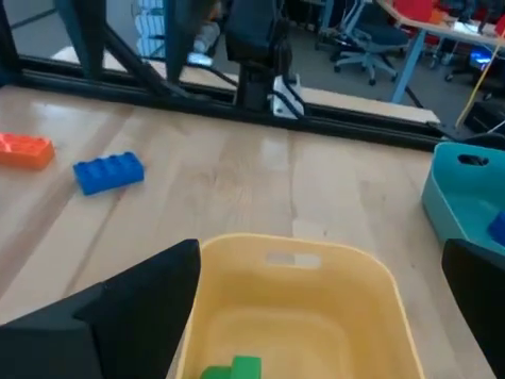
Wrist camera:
Prompt: After mirroring the image horizontally, which of the two has the larger x coordinate, the orange block at (18, 150) or the blue block at (106, 174)?
(A) the orange block (B) the blue block
Response: (A)

Prompt: Which half of the picture would contain the orange block at (18, 150), right or left, after a flip that keeps the left and right edges where they are?
(A) left (B) right
Response: (A)

